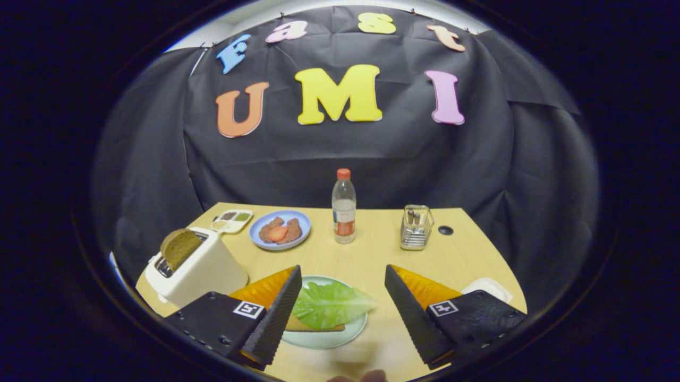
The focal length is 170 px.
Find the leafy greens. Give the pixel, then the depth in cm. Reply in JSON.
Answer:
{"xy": [329, 305], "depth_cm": 26.1}

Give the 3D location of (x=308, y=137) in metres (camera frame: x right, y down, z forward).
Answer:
(-0.165, -0.297, 0.727)

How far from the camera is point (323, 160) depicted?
76.1 centimetres

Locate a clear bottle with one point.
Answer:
[343, 207]

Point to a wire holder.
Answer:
(416, 227)

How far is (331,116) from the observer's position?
0.684 meters

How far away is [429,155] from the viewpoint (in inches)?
27.59

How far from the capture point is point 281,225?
0.581m

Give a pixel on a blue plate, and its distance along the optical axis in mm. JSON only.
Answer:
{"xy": [265, 245], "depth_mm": 440}

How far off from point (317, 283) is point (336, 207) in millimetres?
229

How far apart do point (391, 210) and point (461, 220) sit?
0.948ft

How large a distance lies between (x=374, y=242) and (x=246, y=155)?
768 mm

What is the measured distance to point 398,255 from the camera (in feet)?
1.385

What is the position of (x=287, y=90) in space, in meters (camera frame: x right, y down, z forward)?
(-0.274, -0.562, 0.628)

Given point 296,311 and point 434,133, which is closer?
point 296,311

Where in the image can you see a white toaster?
[199,268]

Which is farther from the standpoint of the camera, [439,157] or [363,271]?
[439,157]

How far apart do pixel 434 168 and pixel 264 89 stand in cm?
94.6

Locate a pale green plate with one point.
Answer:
(340, 337)

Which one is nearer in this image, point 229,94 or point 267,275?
point 267,275

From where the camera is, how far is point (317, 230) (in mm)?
552

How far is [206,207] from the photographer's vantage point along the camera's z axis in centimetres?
87.0

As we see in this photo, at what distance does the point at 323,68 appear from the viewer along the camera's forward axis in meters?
0.565
